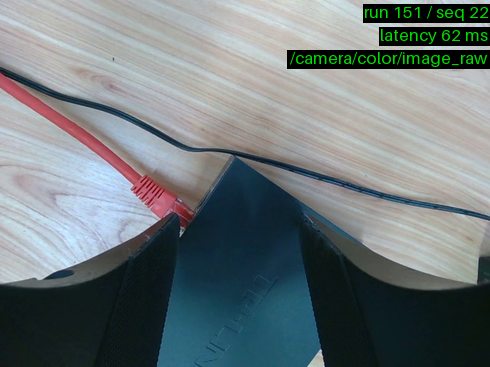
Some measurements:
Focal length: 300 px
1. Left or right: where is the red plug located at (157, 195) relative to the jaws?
Left
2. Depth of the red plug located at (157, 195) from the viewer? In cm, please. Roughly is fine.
15 cm
